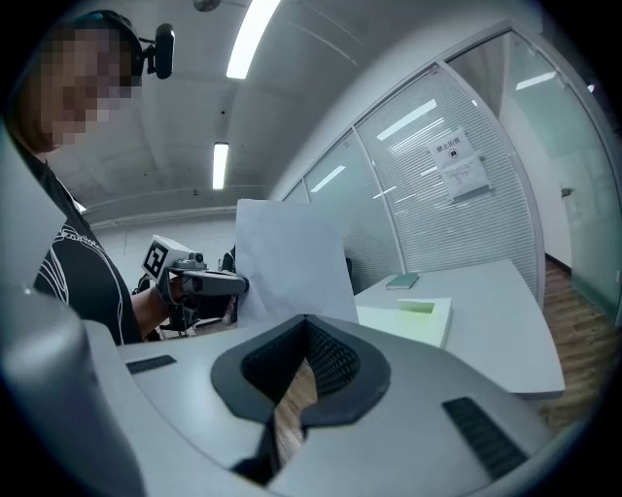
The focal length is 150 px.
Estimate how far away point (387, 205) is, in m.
1.271
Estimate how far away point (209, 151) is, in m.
2.479
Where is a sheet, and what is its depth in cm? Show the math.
Position in the image: (287, 257)
Endpoints: (235, 263), (344, 259)
Size in pixels = √((344 − 235)² + (263 − 259)²) = 109 px
Actual size ≈ 19.2 cm
Depth = focal length × actual size / size in pixels = 150 × 19.2 / 109 = 26.4 cm
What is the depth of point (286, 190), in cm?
287.7
